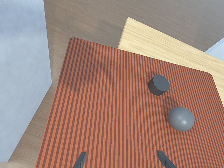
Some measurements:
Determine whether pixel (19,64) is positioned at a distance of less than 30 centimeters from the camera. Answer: No.
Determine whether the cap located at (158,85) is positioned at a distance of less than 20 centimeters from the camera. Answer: No.
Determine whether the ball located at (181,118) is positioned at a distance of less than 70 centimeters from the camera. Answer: Yes.
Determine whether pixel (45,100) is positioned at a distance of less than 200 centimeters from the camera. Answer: Yes.
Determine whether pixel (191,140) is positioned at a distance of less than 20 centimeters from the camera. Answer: No.
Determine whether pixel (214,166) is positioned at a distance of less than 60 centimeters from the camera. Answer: Yes.
